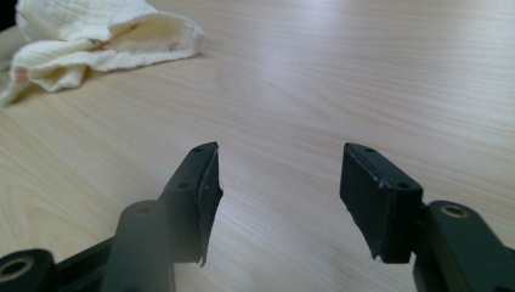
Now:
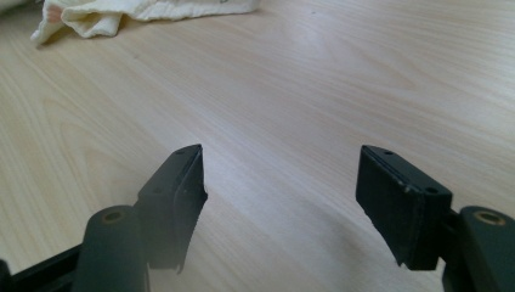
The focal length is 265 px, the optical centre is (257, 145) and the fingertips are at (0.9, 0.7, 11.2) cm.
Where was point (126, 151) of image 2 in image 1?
[72, 205]
